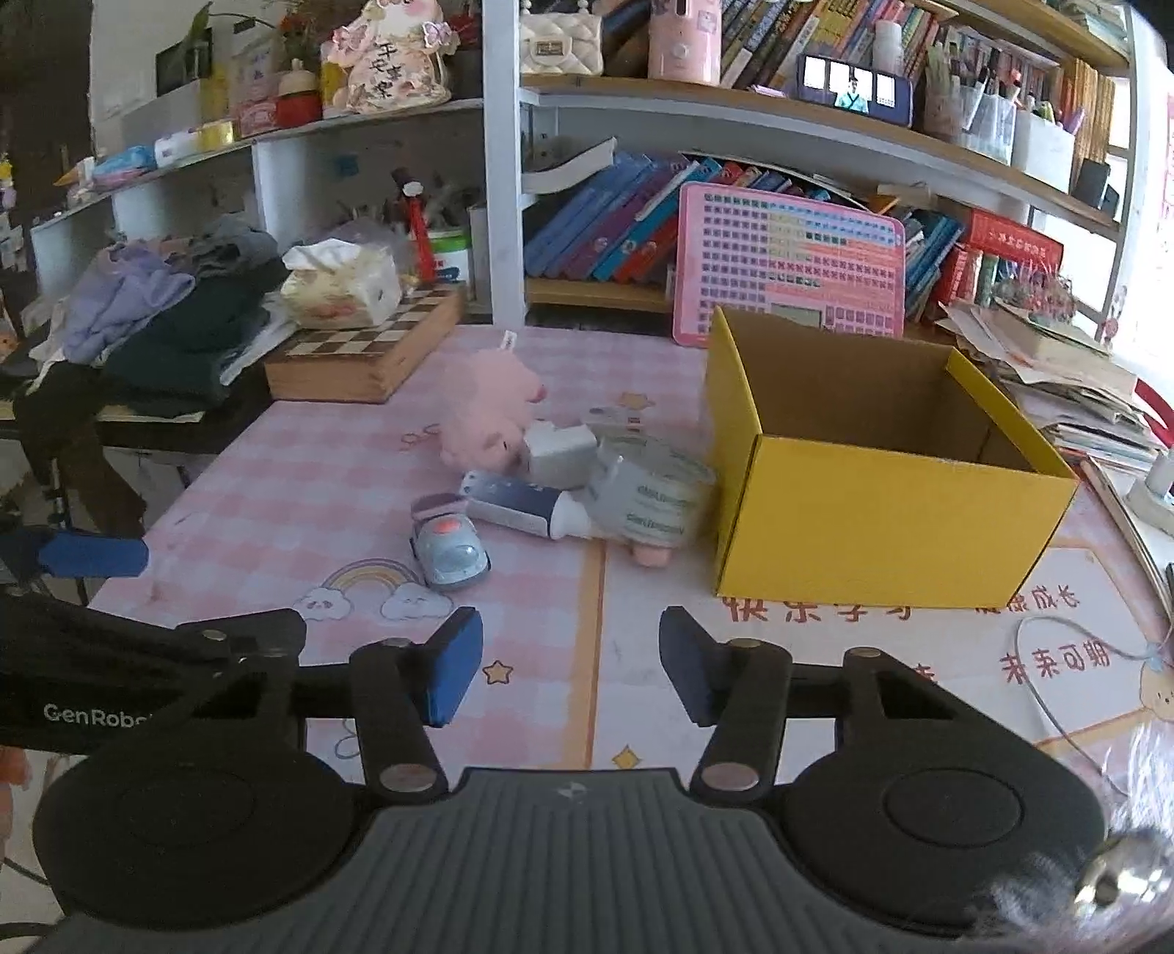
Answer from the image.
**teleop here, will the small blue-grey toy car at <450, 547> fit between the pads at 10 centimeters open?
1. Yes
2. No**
1.

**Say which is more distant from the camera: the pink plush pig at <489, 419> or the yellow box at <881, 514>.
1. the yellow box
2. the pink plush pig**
2.

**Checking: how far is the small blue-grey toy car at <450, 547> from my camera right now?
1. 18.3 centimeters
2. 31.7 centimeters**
2.

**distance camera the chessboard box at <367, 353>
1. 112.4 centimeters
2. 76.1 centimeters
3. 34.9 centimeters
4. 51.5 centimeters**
4.

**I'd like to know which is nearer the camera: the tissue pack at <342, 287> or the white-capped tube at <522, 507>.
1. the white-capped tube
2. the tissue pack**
1.

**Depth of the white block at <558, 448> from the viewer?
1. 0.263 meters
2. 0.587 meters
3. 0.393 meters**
3.

